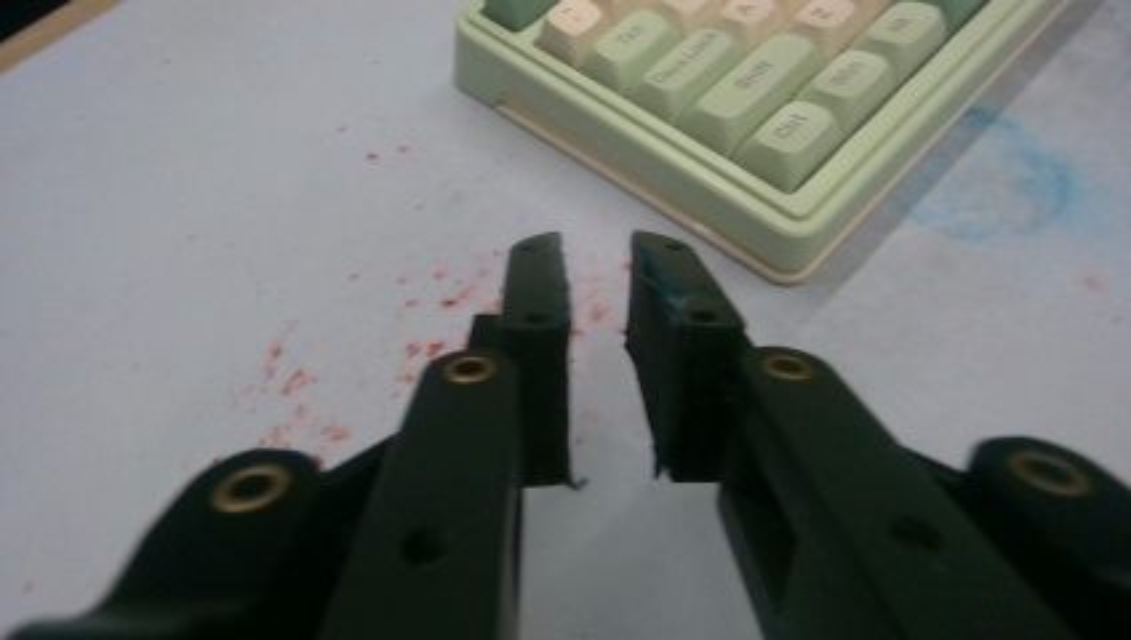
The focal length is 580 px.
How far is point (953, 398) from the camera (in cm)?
13.2
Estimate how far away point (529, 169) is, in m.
0.19
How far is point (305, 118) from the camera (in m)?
0.23
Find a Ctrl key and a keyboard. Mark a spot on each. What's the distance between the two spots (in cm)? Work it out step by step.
Ctrl key: at (798, 137), depth ≈ 14.1 cm
Keyboard: at (756, 110), depth ≈ 14.9 cm
Offset in the image plane ≈ 1.2 cm
Depth offset = 14.9 − 14.1 = 0.8 cm
Total distance = √(offset in the image plane² + depth offset²) = √(1.2² + 0.8²) = 1.4 cm
